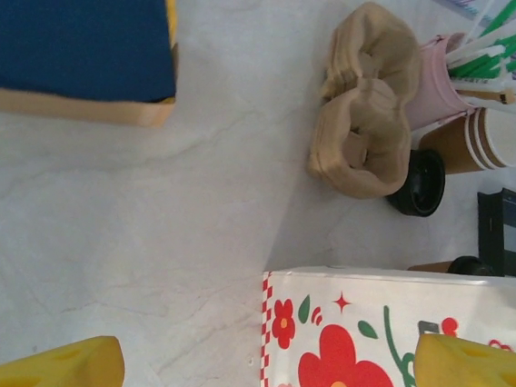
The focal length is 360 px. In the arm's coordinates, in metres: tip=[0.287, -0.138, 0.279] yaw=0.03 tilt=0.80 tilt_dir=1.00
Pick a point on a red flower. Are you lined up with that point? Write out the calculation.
Red flower: at (282, 326)
Spot straight below the gripper: (116, 306)
Gap right in the picture ≈ 0.143 m
Gap up in the picture ≈ -0.021 m
Picture right, in the arm's axes = (cos(yaw), sin(yaw)) = (cos(0.03), sin(0.03)) = (1.000, 0.030)
Picture up, in the arm's axes = (-sin(yaw), cos(yaw)) = (-0.030, 1.000)
Move = gap right × picture right + gap up × picture up = 0.143 × (1.000, 0.030) + (-0.021) × (-0.030, 1.000) = (0.144, -0.017) m
Goal = tip + move = (0.287, -0.138) + (0.144, -0.017) = (0.431, -0.155) m
Distance to move = √(0.144² + (-0.017)²) = 0.145 m
Lined up (within 0.02 m)? 0.145 ≥ 0.02, so no
